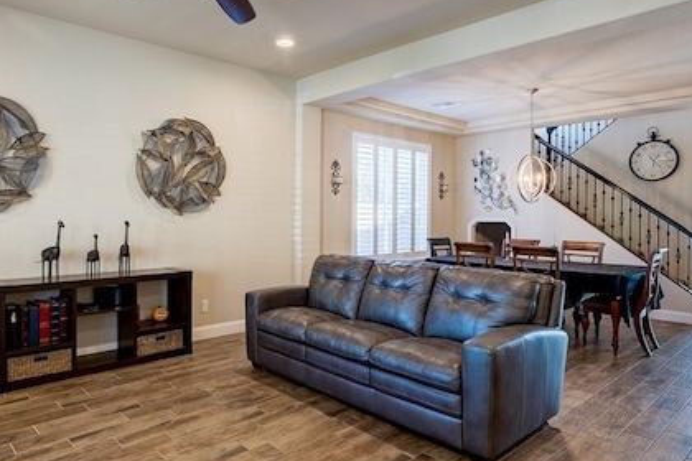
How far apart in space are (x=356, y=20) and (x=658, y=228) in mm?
6001

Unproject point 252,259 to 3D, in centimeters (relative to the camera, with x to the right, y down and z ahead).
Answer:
(-113, 34, 559)

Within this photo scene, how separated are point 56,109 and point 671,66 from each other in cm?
628

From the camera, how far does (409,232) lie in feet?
25.9

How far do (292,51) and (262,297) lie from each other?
8.42 ft

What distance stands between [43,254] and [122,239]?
744mm

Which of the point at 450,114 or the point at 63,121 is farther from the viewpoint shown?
the point at 450,114

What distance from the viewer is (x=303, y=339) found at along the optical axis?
11.8ft

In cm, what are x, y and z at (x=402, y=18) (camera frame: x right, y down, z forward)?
(47, -184, 414)

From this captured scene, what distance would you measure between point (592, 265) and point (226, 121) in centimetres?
439

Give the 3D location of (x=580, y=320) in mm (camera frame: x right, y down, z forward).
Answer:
(2670, 1028, 5761)

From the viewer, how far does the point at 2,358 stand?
11.1 ft

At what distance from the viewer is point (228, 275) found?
5.35m

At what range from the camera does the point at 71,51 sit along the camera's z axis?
4.07 metres

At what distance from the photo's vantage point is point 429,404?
9.35ft

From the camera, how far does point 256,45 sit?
466 centimetres

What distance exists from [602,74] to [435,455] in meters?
4.81

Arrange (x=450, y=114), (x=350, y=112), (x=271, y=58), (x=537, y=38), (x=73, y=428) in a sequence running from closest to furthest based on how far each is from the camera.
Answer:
(x=73, y=428) → (x=537, y=38) → (x=271, y=58) → (x=350, y=112) → (x=450, y=114)

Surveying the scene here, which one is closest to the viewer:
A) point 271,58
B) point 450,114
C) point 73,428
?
point 73,428

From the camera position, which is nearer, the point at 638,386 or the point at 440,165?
the point at 638,386

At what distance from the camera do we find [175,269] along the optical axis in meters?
4.77

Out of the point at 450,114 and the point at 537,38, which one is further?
the point at 450,114

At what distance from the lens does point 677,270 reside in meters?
7.34
